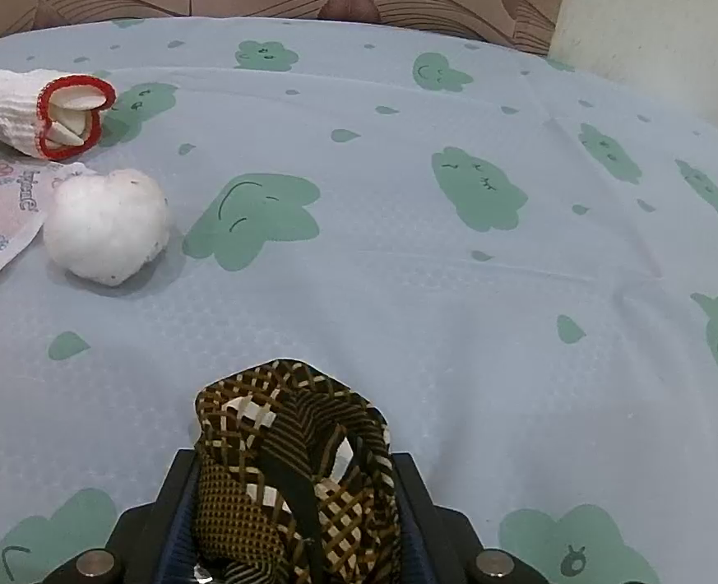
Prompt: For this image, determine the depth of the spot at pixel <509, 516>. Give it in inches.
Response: 4.7 in

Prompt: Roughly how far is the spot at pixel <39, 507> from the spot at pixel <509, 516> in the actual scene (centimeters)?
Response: 12.2 cm

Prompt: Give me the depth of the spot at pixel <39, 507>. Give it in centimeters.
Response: 10.0 cm

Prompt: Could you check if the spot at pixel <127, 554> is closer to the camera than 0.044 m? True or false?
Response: false

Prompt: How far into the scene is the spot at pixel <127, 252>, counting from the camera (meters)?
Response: 0.147 m

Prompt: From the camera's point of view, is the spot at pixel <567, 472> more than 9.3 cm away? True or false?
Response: true

